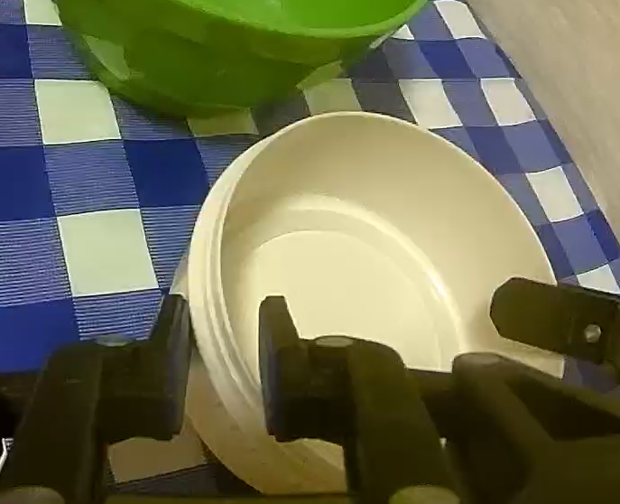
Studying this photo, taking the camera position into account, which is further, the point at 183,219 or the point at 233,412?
the point at 183,219

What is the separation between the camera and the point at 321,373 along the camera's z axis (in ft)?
0.358

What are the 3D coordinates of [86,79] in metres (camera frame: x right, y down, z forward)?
(-0.081, -0.061, 0.228)

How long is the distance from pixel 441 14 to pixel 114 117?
0.205m

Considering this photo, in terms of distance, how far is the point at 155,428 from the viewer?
0.099m

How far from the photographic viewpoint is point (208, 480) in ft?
0.606

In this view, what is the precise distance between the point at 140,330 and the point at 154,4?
95mm

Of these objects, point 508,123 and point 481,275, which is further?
point 508,123

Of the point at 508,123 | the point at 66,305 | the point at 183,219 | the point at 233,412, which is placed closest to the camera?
the point at 233,412

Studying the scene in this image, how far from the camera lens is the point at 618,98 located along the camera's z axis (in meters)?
0.320

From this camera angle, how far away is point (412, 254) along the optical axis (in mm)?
231

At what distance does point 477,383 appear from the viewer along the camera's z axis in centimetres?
10.0

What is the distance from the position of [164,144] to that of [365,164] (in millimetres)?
72

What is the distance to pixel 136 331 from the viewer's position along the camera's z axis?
0.196 metres

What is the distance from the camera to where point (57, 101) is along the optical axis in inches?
8.61

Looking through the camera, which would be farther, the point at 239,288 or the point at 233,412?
the point at 239,288

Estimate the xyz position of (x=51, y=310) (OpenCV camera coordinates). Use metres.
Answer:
(-0.074, 0.019, 0.186)

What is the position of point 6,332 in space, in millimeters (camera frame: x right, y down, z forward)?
(-85, 25, 177)

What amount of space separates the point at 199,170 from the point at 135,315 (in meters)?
0.061

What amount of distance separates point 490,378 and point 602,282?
9.28 inches

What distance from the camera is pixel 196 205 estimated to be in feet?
0.741

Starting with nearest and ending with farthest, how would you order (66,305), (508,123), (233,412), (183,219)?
1. (233,412)
2. (66,305)
3. (183,219)
4. (508,123)

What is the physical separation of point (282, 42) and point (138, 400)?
4.48 inches
